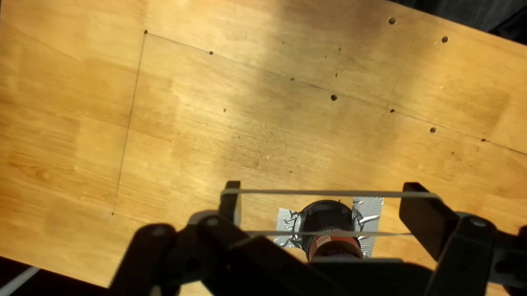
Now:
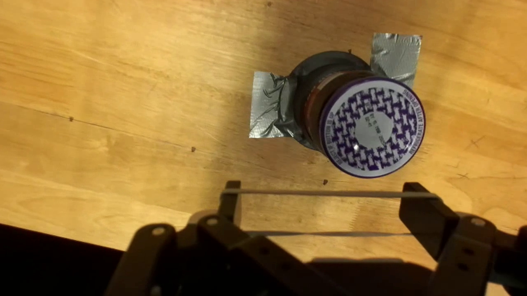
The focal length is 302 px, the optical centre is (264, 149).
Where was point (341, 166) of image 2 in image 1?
out of view
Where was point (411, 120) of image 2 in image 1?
hidden
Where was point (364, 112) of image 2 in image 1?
hidden
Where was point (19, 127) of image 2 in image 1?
[129, 230]
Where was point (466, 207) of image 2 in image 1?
out of view
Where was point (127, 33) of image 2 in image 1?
[203, 182]
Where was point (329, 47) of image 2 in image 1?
[326, 197]
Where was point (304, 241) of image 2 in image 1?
out of view
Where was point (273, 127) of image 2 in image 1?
[289, 241]
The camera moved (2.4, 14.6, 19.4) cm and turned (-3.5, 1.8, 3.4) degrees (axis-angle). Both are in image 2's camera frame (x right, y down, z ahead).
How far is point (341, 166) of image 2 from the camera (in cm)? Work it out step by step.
Same point in image 1: out of view, so can't triangulate
Depth by eye ≈ 19.8 cm
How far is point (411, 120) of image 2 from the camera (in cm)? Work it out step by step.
Same point in image 1: hidden, so can't triangulate
Depth by eye ≈ 18.9 cm
